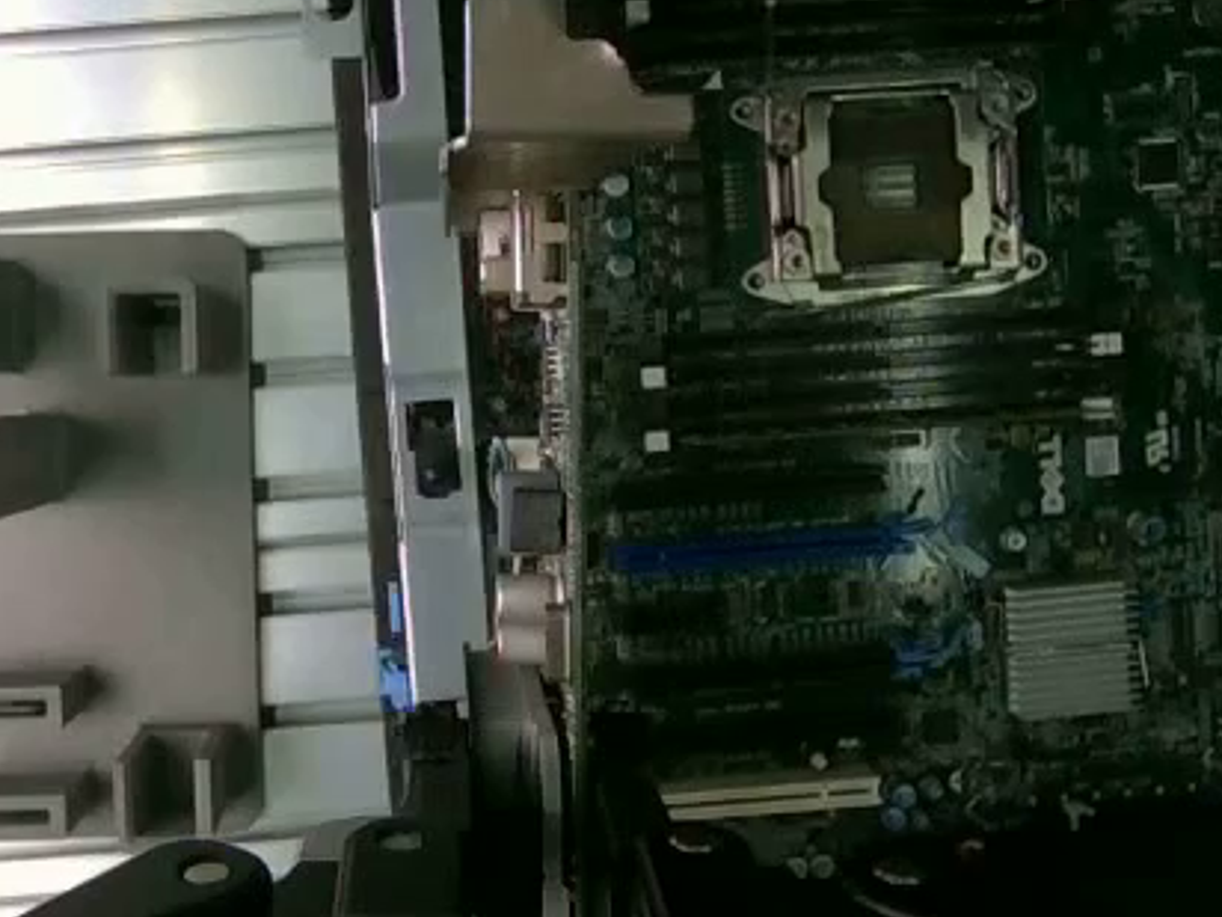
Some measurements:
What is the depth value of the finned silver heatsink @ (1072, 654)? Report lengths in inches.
15.1
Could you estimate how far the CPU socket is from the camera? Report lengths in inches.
15.0
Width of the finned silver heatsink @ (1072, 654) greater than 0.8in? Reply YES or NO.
YES
